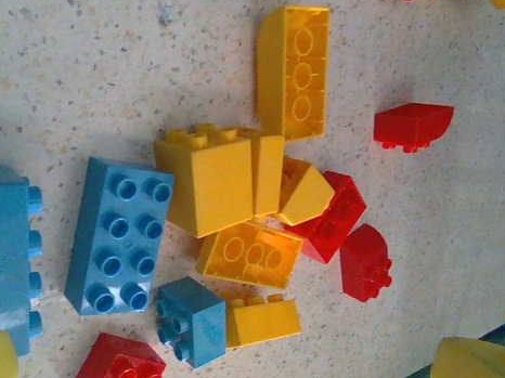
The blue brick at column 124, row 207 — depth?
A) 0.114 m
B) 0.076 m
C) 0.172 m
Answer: C
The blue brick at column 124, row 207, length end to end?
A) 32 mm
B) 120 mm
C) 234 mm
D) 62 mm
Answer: D
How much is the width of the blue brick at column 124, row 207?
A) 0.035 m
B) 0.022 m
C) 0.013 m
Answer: A
